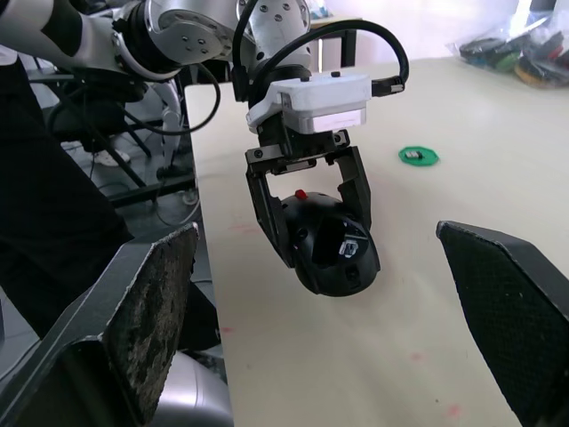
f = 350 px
> Which one is more distant from the lens: point (147, 52) or point (244, 97)?
point (147, 52)
> I'd like the distance from the camera to point (151, 242). (in centimeters) Just the number.
7.4
> Tell me how much more distant point (315, 209) is than point (505, 374). (in centimeters) Just the number.
17.8
